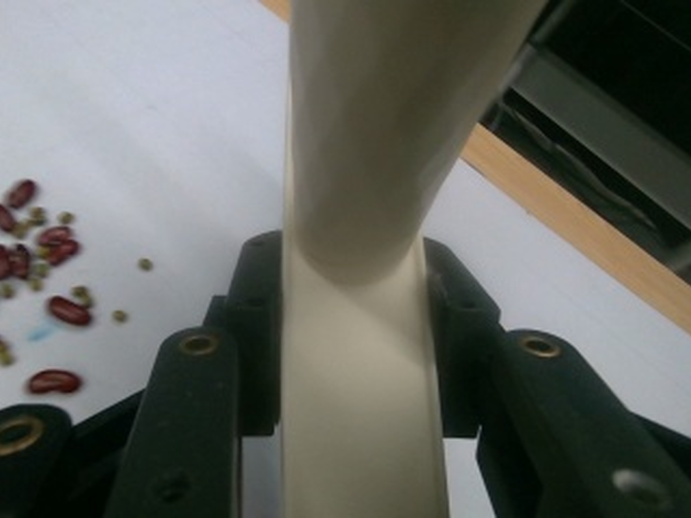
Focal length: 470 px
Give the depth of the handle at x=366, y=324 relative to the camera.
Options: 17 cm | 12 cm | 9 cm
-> 9 cm
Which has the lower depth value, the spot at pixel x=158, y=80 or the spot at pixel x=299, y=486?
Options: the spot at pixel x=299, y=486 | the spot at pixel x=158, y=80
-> the spot at pixel x=299, y=486
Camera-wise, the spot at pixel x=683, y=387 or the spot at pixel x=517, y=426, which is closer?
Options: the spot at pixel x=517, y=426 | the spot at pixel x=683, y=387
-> the spot at pixel x=517, y=426
